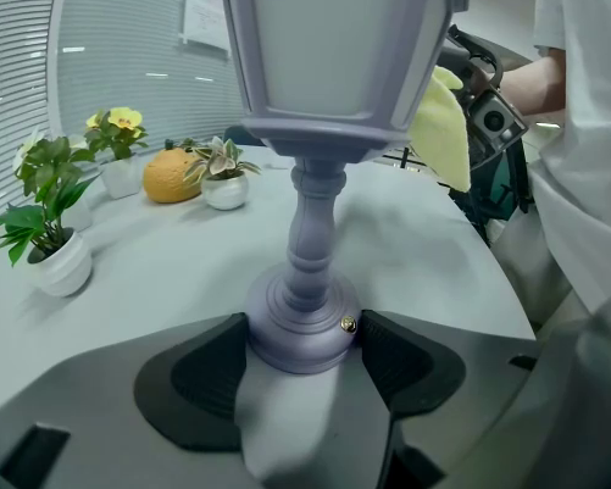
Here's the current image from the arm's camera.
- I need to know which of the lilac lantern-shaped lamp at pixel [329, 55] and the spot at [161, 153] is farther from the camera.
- Farther: the spot at [161, 153]
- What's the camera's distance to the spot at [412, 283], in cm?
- That's 14.4 cm.
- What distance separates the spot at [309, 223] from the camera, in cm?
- I'd estimate 6.5 cm.
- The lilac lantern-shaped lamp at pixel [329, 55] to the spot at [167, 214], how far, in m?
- They're about 0.262 m apart.
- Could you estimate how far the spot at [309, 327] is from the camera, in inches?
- Around 3.5 in.
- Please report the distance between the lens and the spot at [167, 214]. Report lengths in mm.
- It's 208 mm away.
